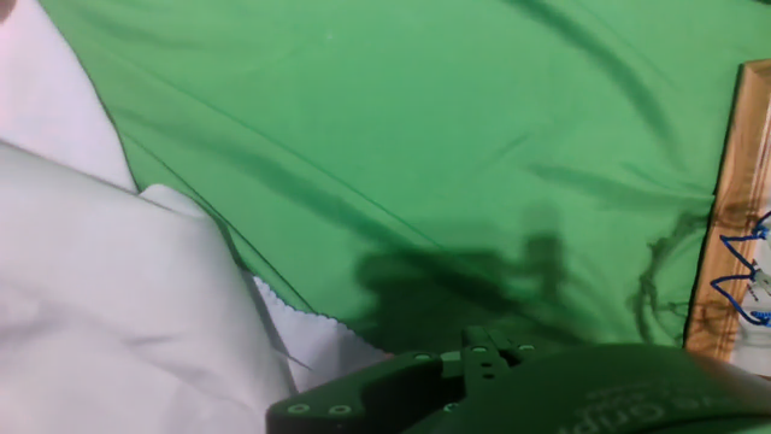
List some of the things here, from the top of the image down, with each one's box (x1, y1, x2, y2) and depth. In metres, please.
1. white cloth: [0, 0, 384, 434]; 0.264 m
2. wooden frame: [685, 59, 771, 360]; 0.370 m

